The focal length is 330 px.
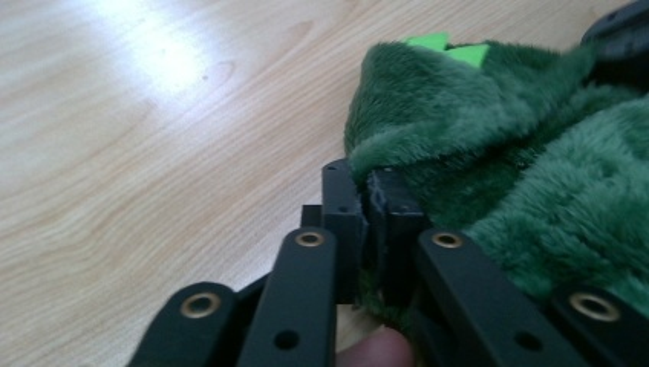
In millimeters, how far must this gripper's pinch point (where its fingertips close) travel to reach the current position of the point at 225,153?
56

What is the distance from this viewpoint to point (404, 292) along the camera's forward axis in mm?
80

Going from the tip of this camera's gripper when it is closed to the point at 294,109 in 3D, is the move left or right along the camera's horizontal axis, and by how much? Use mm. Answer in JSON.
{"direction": "left", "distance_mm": 23}

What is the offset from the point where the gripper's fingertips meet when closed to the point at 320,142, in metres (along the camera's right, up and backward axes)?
(-0.012, 0.019, -0.026)

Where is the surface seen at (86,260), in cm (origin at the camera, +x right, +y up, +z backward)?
(-8.0, -2.6, -11.0)

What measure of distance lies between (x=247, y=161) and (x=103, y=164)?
57 mm

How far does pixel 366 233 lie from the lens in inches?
3.50

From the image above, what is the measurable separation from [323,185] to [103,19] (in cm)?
17.8

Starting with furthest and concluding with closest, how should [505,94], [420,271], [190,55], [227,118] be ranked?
1. [190,55]
2. [227,118]
3. [505,94]
4. [420,271]

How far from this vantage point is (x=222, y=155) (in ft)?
0.439

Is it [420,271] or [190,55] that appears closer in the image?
[420,271]

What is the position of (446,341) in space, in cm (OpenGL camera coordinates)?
(2.3, -3.0, -6.3)

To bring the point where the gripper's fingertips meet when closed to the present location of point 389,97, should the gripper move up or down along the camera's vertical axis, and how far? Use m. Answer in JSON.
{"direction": "up", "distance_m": 0.030}

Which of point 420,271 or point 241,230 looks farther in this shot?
point 241,230

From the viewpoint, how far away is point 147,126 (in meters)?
0.141

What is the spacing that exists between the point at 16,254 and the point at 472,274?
0.461ft

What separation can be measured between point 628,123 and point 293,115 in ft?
0.371

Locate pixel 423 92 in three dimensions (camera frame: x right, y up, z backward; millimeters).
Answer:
(32, 30, -107)

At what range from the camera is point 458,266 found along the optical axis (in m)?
0.063

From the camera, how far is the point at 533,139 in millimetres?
108

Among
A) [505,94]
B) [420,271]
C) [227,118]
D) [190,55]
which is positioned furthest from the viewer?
[190,55]

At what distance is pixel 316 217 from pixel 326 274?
1.01 inches

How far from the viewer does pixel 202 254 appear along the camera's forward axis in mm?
112

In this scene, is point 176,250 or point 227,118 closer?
point 176,250

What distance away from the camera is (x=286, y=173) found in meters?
0.129

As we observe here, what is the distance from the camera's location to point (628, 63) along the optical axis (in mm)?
116

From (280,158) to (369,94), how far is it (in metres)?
0.044
